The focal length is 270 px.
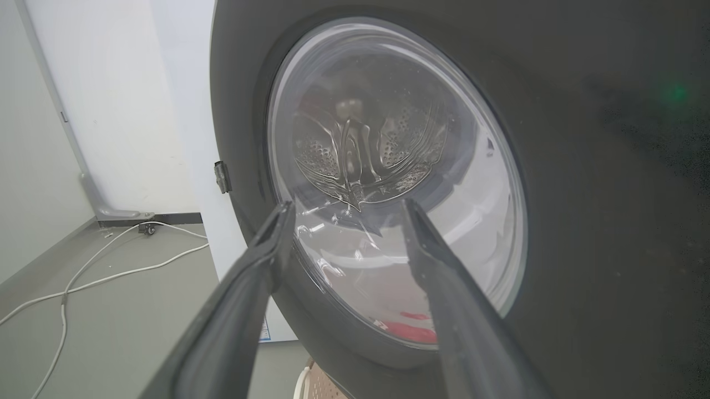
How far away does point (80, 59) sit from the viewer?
32.06 inches

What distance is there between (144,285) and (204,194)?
0.62 meters

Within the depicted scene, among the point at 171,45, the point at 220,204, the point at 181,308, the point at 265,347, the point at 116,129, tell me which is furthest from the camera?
the point at 116,129

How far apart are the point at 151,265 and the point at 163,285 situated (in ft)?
0.44

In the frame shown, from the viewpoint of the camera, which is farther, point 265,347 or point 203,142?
point 265,347

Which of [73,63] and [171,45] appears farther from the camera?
[73,63]

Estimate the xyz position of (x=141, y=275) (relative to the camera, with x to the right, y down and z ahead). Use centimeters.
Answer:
(-68.1, 26.6, 86.1)

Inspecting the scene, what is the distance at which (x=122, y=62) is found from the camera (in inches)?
32.79

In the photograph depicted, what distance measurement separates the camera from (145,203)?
1.06 metres

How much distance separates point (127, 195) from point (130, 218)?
8.9cm

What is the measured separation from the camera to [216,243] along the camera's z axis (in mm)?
485

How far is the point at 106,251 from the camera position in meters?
0.96

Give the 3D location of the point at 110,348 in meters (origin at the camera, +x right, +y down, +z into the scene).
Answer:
(-0.588, 0.378, 0.632)

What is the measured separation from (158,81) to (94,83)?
215 mm

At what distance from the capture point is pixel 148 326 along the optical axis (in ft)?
2.26

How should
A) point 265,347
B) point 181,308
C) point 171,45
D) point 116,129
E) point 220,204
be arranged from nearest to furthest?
1. point 171,45
2. point 220,204
3. point 265,347
4. point 181,308
5. point 116,129

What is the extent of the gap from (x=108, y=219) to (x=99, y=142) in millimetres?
316

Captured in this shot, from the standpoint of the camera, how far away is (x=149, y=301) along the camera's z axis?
0.77m

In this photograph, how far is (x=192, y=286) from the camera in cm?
81.9

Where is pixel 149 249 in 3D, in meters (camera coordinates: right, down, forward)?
(-0.740, 0.208, 0.979)

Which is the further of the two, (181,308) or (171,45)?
(181,308)

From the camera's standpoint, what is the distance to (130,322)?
2.297ft

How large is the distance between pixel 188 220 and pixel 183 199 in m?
0.10
